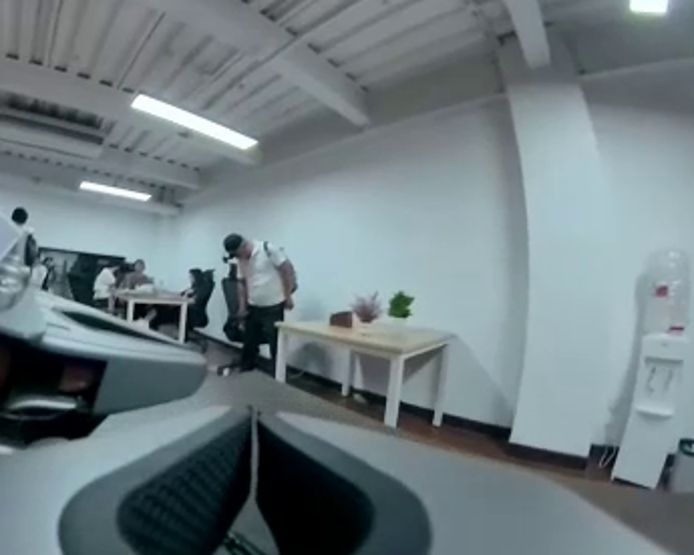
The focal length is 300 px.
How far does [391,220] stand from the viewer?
292.1 centimetres

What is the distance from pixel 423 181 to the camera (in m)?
2.75

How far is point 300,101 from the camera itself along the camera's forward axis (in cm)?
306.1

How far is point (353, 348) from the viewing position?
75.21 inches

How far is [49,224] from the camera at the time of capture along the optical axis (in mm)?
3794

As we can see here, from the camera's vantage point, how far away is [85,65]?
1.78m

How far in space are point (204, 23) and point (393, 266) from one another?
99.35 inches

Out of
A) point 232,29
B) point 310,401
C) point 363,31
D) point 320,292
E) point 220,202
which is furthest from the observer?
point 220,202

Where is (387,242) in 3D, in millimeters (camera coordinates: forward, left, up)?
(2945, -387, 331)

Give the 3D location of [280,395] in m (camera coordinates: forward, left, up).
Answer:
(0.814, 0.174, -0.333)

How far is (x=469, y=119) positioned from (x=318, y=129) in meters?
1.71

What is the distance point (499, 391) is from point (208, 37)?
3.70 metres

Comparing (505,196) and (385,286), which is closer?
(505,196)

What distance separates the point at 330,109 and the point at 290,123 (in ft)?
2.04

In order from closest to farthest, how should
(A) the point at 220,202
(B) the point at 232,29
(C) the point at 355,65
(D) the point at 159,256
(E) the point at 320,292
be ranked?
1. (B) the point at 232,29
2. (C) the point at 355,65
3. (E) the point at 320,292
4. (A) the point at 220,202
5. (D) the point at 159,256

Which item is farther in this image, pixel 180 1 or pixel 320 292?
pixel 320 292

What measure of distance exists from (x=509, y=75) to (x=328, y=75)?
4.937 ft

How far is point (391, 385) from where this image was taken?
1759mm

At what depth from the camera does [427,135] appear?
8.870 feet

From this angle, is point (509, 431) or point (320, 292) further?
point (320, 292)

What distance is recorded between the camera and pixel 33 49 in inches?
51.67

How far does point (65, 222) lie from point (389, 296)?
5.87 m

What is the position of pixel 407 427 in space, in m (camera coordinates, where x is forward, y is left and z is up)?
(2.483, -0.539, -1.232)
